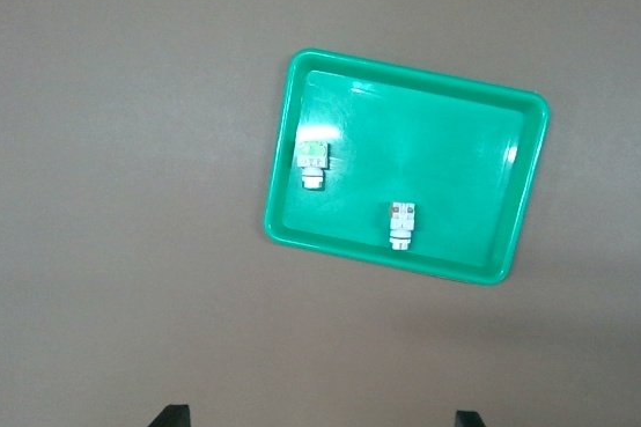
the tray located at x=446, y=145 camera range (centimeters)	60.0
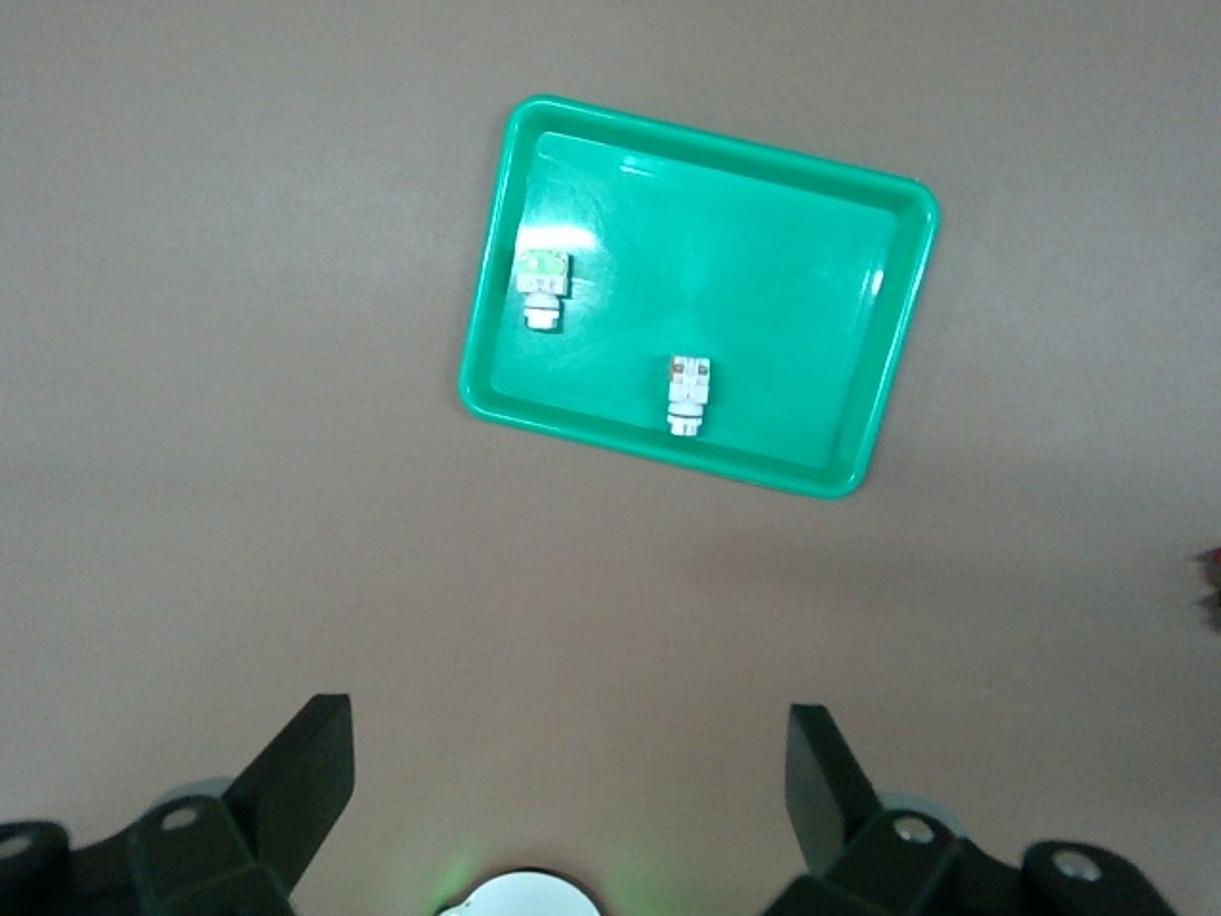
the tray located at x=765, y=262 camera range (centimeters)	59.4
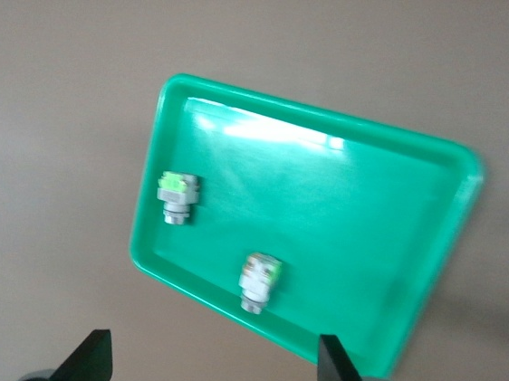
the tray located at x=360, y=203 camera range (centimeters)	35.5
